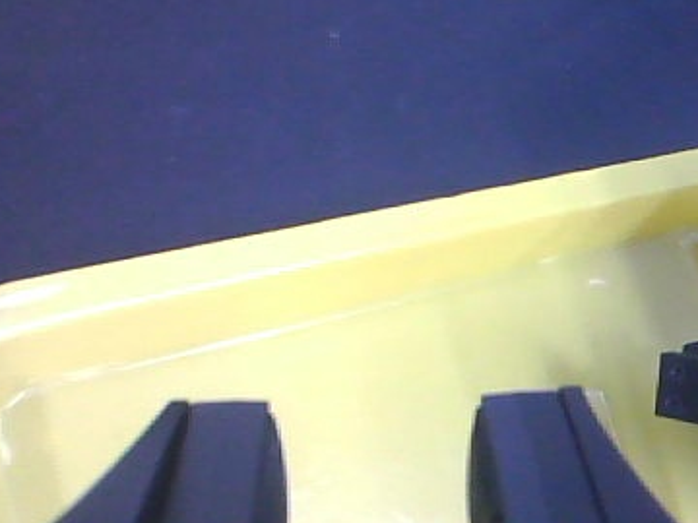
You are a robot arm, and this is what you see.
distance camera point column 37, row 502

roughly 11 inches

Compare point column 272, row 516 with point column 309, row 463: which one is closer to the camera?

point column 272, row 516

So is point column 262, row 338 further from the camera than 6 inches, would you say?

yes

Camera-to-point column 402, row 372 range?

roughly 13 inches

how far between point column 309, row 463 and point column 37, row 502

roughly 3 inches

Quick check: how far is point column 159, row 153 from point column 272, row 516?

roughly 10 inches

